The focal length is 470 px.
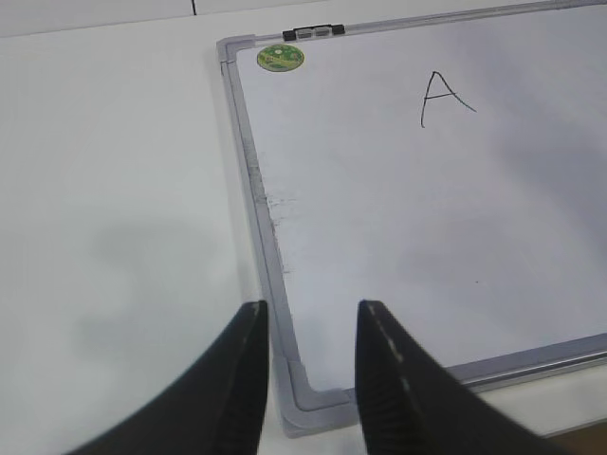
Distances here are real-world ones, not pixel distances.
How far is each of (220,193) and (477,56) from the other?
0.34 meters

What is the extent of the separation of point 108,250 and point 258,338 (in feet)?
1.05

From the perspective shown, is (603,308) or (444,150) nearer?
(603,308)

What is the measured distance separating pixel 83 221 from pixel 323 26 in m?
0.37

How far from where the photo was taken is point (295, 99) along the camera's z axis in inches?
19.54

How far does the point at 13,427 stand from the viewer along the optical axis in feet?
0.97

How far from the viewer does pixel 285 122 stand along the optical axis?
0.47 meters

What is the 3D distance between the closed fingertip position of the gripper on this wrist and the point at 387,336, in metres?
0.03

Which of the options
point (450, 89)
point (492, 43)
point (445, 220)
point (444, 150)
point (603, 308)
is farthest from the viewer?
point (492, 43)

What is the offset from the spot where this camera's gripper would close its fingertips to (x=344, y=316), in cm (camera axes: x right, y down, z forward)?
(2.7, 4.0, 21.6)

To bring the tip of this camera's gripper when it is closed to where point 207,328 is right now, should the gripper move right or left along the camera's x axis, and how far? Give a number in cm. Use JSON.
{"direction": "left", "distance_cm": 7.2}

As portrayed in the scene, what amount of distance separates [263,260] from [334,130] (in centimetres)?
16.5

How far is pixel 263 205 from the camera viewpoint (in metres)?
0.40

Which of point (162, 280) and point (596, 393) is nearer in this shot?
point (596, 393)

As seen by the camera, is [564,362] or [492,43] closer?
[564,362]

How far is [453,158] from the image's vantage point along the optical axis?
17.21 inches

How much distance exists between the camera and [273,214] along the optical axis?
0.40 meters

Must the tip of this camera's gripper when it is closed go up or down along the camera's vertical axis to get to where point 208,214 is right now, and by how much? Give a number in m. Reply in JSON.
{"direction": "up", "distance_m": 0.033}

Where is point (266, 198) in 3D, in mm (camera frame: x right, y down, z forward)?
(-32, -12, 408)

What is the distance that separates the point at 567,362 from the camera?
1.026 feet

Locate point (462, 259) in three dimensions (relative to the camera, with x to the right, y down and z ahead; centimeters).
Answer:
(12.4, 3.7, 36.6)

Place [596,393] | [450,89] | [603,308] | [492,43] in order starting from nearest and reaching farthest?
[596,393], [603,308], [450,89], [492,43]

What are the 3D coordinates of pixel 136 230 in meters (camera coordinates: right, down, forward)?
(-0.140, 0.016, 0.393)

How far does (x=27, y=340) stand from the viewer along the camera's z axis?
0.33 meters

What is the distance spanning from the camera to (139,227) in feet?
1.30

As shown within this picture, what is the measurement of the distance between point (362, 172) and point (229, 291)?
0.16 m

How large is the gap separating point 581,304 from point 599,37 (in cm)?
39.2
